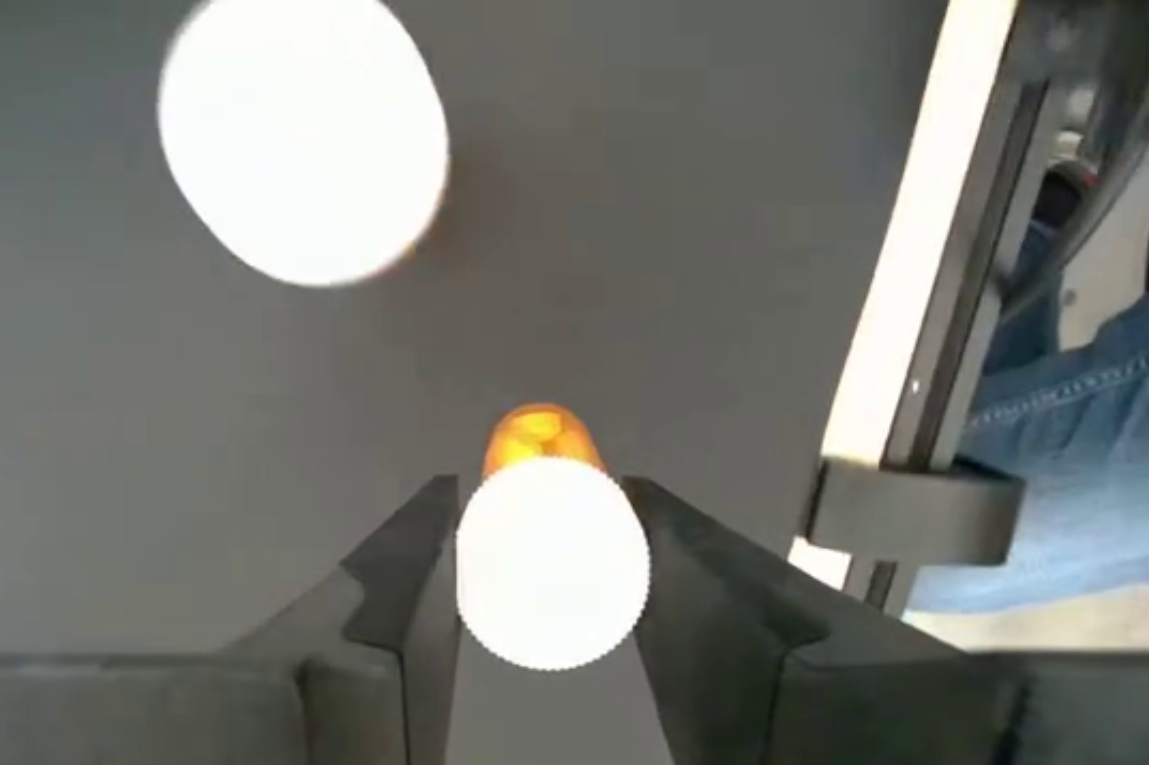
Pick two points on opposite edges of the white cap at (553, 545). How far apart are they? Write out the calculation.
Actual size ~ 2.6 cm
Edge pixels: (553, 457), (553, 669)
Size in pixels = 669 - 457 = 212 px
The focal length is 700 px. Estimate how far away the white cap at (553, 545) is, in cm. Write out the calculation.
Depth = focal length * actual size / size in pixels = 700 * 2.6 / 212 = 8.6 cm
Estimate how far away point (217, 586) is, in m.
0.196
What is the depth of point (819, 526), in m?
0.187
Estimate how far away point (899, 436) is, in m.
0.187
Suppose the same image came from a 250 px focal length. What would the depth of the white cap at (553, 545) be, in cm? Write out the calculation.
Depth = focal length * actual size / size in pixels = 250 * 2.6 / 212 = 3.1 cm
